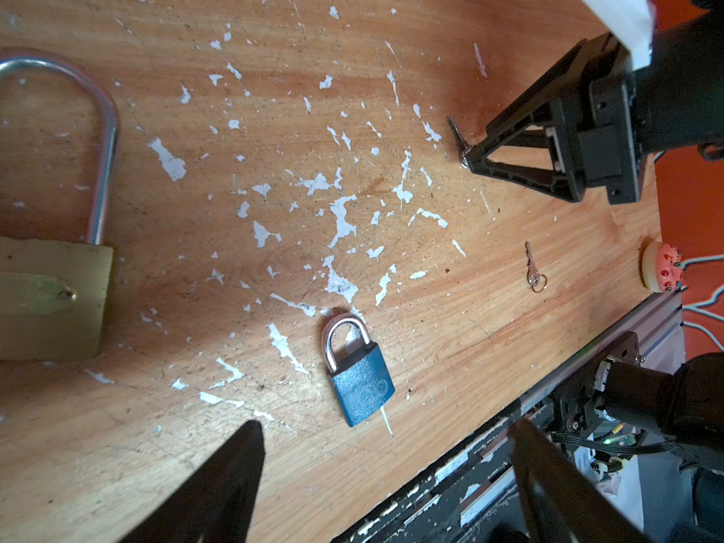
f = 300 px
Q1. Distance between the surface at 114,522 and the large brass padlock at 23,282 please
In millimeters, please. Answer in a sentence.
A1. The distance separating the surface at 114,522 and the large brass padlock at 23,282 is roughly 109 mm.

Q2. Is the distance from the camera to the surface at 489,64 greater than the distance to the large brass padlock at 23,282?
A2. Yes.

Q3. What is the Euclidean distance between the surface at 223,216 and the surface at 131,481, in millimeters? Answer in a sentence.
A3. The distance separating the surface at 223,216 and the surface at 131,481 is roughly 127 mm.

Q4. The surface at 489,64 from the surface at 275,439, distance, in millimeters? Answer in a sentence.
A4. A string stretched from the surface at 489,64 to the surface at 275,439 would measure 323 mm.

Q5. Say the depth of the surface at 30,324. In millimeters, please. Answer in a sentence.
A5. The surface at 30,324 has a depth from the camera of 129 mm.

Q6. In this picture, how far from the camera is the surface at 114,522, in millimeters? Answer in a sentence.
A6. From where the picture was taken, the surface at 114,522 is about 155 mm away.

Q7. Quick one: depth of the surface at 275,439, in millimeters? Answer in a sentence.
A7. The surface at 275,439 has a depth from the camera of 186 mm.

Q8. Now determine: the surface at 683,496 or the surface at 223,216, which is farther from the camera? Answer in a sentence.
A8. Of the surface at 683,496 and the surface at 223,216, the more remote from the camera is the surface at 683,496.

